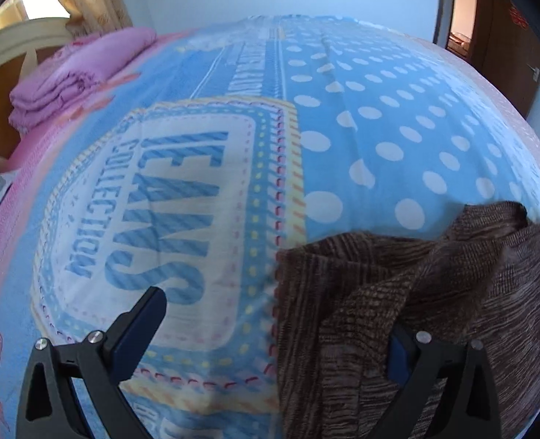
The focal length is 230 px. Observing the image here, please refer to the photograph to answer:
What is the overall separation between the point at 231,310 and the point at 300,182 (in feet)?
0.359

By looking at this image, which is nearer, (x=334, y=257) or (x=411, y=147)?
(x=334, y=257)

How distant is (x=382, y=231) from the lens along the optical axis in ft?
0.512

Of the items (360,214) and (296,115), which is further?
(296,115)

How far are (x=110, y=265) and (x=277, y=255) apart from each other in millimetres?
137

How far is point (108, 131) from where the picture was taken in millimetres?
248

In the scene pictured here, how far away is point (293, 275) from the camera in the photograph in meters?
0.123

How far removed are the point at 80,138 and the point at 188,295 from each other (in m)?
0.339

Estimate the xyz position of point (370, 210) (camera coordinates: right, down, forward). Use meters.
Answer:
(0.080, -0.007, 0.165)

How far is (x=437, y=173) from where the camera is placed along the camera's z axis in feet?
0.610

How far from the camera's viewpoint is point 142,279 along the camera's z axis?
0.470 ft

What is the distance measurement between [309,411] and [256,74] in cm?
38.2

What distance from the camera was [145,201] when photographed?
17.8 cm

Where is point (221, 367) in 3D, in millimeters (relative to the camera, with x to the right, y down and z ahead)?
(-28, 88, 110)

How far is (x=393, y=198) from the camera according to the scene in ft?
0.565

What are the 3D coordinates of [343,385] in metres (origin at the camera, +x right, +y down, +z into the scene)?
(0.042, 0.090, 0.094)

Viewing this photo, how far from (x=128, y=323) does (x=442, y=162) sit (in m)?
0.300

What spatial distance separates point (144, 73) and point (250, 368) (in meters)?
0.561

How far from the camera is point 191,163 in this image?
0.637ft

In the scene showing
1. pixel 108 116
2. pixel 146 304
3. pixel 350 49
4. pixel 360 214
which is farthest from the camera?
pixel 350 49

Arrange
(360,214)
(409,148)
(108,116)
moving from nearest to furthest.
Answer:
(360,214) → (409,148) → (108,116)

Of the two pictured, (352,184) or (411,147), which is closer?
(352,184)

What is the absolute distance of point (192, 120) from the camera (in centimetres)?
23.0
